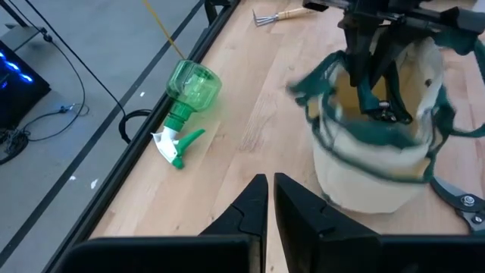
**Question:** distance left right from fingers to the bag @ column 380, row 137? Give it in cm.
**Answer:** 10.4 centimeters to the right.

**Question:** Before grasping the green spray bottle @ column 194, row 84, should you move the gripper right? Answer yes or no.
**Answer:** No.

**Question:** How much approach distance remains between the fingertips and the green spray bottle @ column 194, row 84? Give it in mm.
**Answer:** 318 millimeters.

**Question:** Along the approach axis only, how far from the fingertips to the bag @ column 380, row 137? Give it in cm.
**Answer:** 9.9 centimeters.

